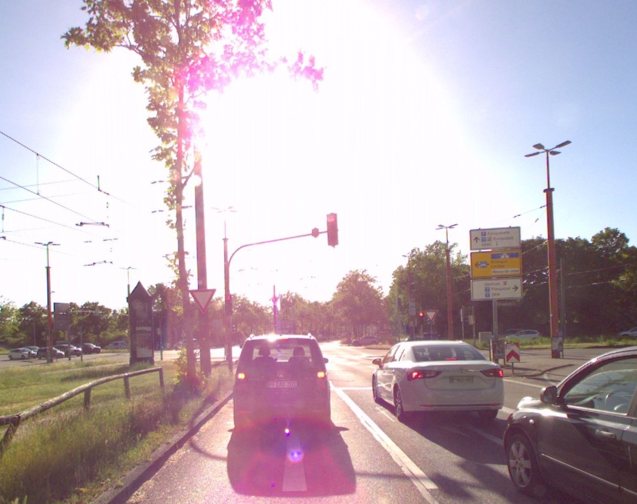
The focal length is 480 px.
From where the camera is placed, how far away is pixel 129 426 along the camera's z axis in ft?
21.4

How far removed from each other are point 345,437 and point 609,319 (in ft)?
227

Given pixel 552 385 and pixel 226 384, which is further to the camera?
pixel 226 384

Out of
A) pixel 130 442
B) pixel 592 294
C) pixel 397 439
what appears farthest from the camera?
pixel 592 294

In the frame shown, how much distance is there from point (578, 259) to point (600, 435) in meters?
67.6

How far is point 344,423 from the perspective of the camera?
8.46 meters

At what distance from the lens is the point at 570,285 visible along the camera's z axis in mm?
62747

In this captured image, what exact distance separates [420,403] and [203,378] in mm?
6367

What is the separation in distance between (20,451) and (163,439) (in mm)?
2079

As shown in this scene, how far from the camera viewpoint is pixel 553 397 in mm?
4275

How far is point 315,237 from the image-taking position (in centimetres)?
1759

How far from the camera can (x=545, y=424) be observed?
4.27m

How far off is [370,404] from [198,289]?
256 inches

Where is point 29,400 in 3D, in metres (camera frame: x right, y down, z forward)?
(-7.46, 3.71, 11.36)

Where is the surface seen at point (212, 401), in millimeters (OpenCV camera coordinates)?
(-2396, 3284, 10284)

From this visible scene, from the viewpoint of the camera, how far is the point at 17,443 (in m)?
4.32

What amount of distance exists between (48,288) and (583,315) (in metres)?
67.4

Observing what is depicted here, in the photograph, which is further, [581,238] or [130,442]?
[581,238]

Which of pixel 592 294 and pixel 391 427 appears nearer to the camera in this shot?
pixel 391 427

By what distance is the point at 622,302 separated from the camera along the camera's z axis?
222ft

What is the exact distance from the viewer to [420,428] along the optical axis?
799cm

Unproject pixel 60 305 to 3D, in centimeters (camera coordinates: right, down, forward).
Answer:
(-2920, 577, 5189)

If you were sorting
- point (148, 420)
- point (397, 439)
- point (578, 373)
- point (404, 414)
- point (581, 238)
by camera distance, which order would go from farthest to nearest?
1. point (581, 238)
2. point (404, 414)
3. point (148, 420)
4. point (397, 439)
5. point (578, 373)
